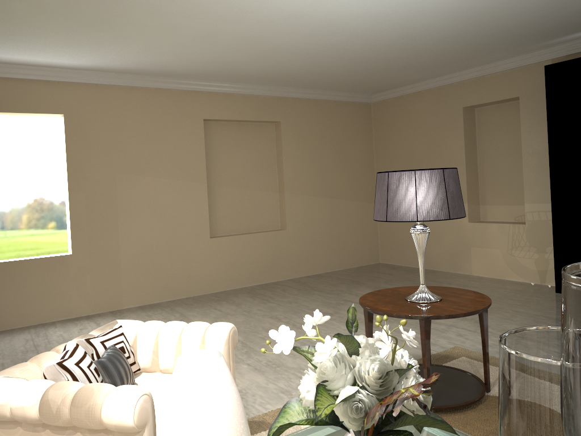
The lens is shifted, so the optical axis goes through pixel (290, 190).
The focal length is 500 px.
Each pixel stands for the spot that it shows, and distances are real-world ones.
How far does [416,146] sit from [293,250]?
2040 millimetres

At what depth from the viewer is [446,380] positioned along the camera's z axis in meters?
2.69

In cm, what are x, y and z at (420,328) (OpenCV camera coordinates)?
(61, 65, 236)

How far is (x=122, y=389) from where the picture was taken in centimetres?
153

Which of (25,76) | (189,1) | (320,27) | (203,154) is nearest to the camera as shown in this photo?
(189,1)

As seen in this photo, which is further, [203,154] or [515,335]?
[203,154]

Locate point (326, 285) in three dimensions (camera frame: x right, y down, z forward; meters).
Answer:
(0.41, 1.07, 5.69)

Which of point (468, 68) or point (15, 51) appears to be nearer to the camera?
point (15, 51)

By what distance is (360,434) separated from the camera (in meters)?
1.32

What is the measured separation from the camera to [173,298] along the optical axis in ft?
17.6

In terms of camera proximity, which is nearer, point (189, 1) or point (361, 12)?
point (189, 1)

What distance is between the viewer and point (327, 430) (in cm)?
272

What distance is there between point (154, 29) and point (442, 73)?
351 cm

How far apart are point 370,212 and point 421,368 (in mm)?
4169

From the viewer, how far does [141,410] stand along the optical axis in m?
1.51

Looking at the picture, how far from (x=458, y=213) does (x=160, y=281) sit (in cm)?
366

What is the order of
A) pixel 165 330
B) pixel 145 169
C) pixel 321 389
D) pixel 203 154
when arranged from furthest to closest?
pixel 203 154 → pixel 145 169 → pixel 165 330 → pixel 321 389

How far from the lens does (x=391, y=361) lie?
50.3 inches

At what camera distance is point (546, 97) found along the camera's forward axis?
15.5 ft

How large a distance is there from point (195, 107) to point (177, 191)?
946 mm

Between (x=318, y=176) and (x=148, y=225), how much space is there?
229 cm

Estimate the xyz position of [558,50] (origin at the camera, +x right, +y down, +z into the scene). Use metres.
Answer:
(2.58, -1.35, 4.84)

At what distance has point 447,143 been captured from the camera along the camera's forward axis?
19.7ft
